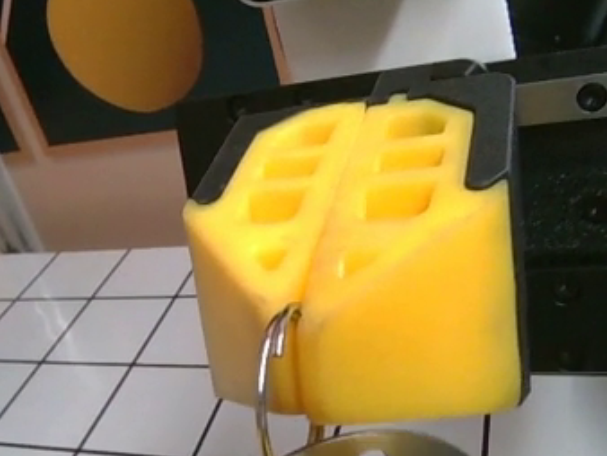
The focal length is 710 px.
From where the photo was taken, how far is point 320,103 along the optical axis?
15.3cm

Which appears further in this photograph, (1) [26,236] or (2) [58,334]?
(1) [26,236]

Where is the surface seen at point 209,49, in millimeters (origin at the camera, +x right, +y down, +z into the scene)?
(-97, -181, 729)

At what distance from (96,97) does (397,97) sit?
71.2cm

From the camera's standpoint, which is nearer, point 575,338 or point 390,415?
point 390,415

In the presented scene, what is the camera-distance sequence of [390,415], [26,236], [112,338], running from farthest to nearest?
[26,236] > [112,338] > [390,415]

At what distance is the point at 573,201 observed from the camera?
0.152 metres

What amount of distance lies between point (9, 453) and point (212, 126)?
48.1cm

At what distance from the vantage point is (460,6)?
0.526 ft

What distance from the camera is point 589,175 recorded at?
15.4 centimetres

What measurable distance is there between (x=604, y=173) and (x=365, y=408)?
89 millimetres

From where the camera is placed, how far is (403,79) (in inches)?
5.64

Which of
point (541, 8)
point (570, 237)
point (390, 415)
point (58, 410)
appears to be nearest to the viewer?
point (390, 415)

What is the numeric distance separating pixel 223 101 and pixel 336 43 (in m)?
0.031

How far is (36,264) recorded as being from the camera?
0.816 metres

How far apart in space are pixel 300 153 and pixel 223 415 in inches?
17.36

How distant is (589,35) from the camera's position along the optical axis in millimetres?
213

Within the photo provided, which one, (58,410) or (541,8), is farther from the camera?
(58,410)

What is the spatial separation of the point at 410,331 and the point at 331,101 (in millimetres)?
73

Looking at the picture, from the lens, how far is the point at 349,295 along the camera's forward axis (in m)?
0.088

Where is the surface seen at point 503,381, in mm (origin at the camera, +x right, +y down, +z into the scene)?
(28, 22, 102)

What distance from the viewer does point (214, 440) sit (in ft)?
1.673

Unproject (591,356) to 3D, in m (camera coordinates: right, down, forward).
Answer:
(0.061, 0.027, 0.154)
